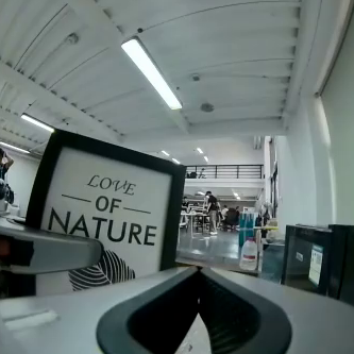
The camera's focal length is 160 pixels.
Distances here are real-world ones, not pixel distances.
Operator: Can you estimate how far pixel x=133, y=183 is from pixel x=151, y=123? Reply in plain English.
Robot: They're about 3.66 m apart.
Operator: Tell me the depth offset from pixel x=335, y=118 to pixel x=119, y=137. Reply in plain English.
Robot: The gap is 3.06 m.
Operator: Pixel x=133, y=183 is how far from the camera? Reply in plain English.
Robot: I'd say 0.17 m.
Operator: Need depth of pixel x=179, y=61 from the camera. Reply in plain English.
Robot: 1.86 m or so.
